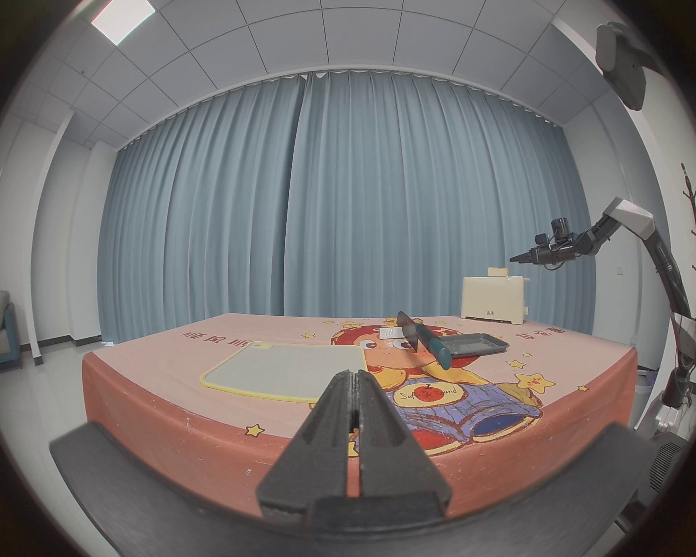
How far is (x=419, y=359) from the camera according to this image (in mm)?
326

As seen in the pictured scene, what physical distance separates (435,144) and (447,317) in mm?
1334

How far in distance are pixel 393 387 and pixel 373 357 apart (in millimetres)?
112

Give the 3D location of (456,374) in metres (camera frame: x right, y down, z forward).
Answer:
(0.174, 0.154, 0.257)

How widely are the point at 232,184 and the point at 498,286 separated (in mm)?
1691

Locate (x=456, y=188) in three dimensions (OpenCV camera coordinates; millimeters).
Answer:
(795, -657, 1188)

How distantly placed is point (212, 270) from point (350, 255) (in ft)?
3.381

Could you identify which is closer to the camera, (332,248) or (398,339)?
(398,339)

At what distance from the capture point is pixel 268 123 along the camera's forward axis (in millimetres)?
1187

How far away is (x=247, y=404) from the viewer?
187 millimetres

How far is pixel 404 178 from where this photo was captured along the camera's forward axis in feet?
3.882

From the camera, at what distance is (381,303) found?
46.82 inches

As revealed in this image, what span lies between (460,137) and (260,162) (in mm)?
1605

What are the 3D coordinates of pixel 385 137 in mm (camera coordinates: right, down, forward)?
(279, -1059, 1209)

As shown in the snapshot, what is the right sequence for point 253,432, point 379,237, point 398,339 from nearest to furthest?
point 253,432 < point 398,339 < point 379,237

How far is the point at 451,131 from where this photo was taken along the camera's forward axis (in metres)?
1.191

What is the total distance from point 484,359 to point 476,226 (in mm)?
1256

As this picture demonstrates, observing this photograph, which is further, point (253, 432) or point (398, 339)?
point (398, 339)

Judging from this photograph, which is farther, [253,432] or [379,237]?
[379,237]

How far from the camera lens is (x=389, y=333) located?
1.513 ft

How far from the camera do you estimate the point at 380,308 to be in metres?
1.193

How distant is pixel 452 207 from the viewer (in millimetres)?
1204

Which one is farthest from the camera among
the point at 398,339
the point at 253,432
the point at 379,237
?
the point at 379,237
